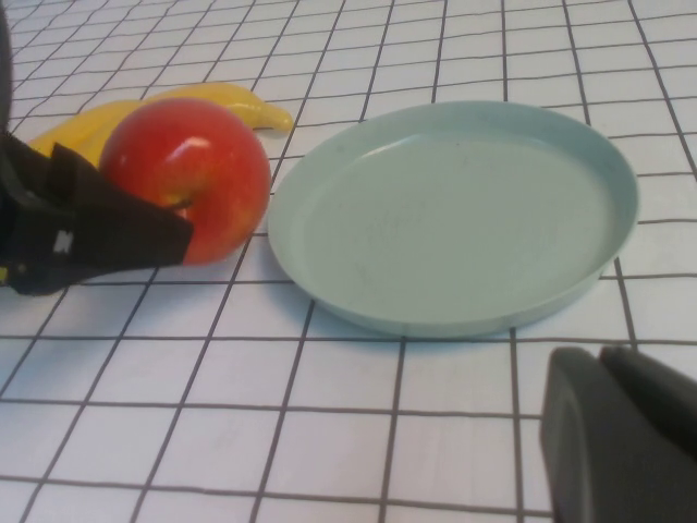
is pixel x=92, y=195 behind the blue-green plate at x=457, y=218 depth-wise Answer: No
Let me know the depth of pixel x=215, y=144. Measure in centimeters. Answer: It's 31.6 cm away.
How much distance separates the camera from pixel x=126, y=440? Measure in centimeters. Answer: It's 29.4 cm away.
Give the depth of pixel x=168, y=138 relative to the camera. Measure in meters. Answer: The depth is 0.308 m.
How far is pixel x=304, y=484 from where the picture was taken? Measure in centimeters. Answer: Pixel x=304, y=484 sits about 26.1 cm away.
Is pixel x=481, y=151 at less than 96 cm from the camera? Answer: Yes
